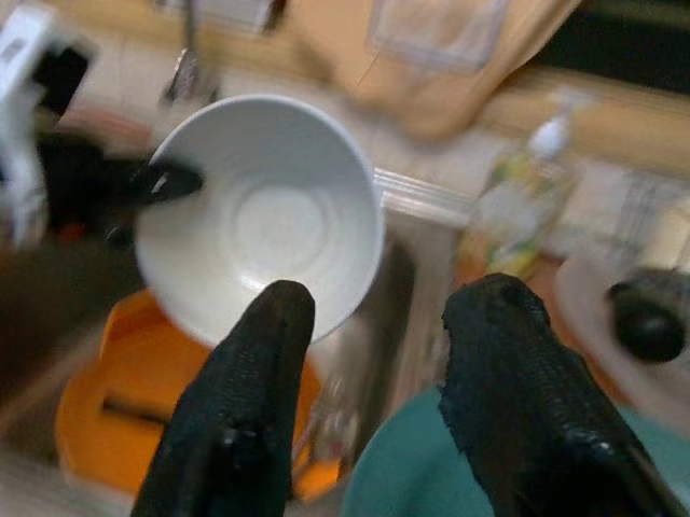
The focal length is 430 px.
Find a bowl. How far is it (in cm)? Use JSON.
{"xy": [286, 207], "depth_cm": 32.4}
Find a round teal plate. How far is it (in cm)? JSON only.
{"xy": [411, 473], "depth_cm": 21.1}
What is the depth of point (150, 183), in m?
0.28
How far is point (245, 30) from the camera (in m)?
0.56
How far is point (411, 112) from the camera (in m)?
0.51
